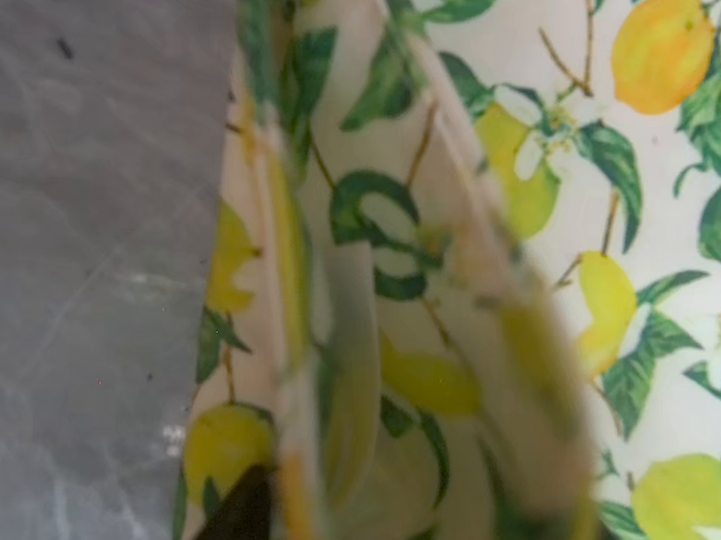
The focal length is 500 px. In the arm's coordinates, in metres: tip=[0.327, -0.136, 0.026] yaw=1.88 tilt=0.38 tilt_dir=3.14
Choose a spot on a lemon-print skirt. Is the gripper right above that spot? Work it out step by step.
Lemon-print skirt: at (677, 222)
Spot straight below the gripper: (403, 457)
Gap right in the picture ≈ 0.058 m
Gap up in the picture ≈ 0.046 m
Picture right, in the arm's axes = (cos(yaw), sin(yaw)) = (cos(1.88), sin(1.88)) = (-0.304, 0.953)
Picture up, in the arm's axes = (-sin(yaw), cos(yaw)) = (-0.953, -0.304)
Move = gap right · picture right + gap up · picture up = 0.058 · (-0.304, 0.953) + 0.046 · (-0.953, -0.304) = (-0.061, 0.041) m
Goal = tip + move = (0.327, -0.136) + (-0.061, 0.041) = (0.266, -0.095) m
Distance to move = √((-0.061)² + 0.041²) = 0.073 m
Lined up (within 0.02 m)? 0.073 ≥ 0.02, so no
